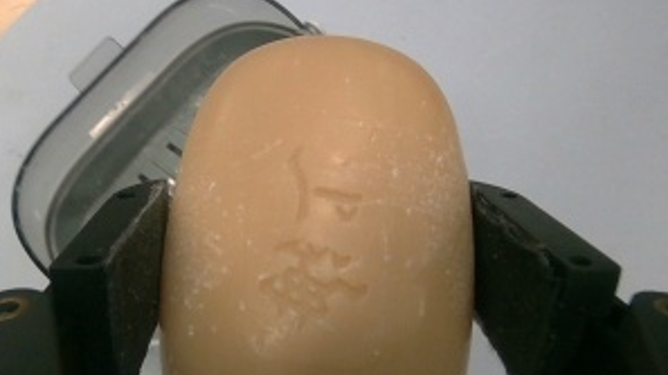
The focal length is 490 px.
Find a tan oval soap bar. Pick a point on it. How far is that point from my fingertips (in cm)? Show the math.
Where the fingertips would meet: pixel (302, 205), depth ≈ 10.8 cm
Tan oval soap bar: pixel (318, 268), depth ≈ 7.3 cm
Ahead = object depth - fingertip depth = 7.3 - 10.8 = -3.5 cm
Right of the fingertips ≈ 0.1 cm
Down from the fingertips ≈ 1.1 cm
Distance = √(ahead² + right² + down²) = √((-3.5)² + 0.1² + 1.1²) = 3.7 cm
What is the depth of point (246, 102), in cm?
8.7
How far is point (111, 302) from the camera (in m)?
0.07
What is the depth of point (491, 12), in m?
0.23
